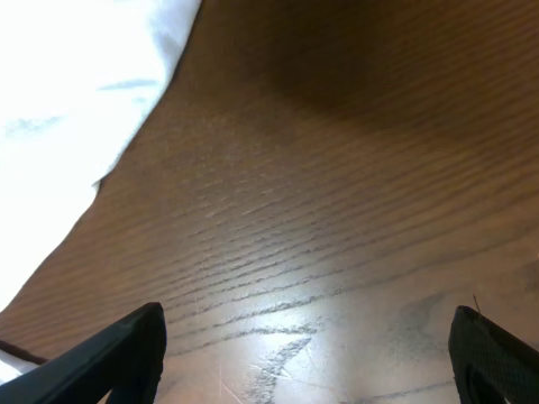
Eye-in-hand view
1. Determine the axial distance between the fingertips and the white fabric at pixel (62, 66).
~12.2 centimetres
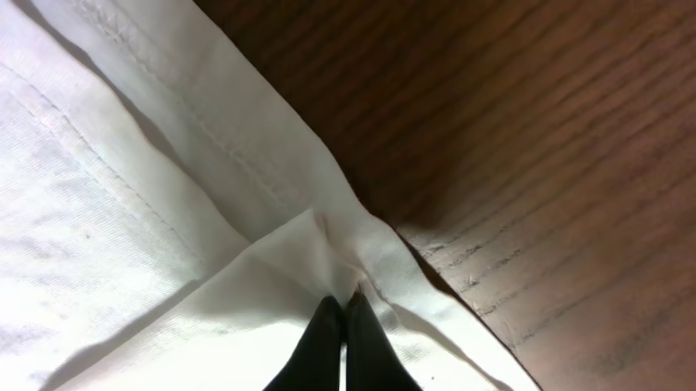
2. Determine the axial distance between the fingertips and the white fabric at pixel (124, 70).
~1.3 centimetres
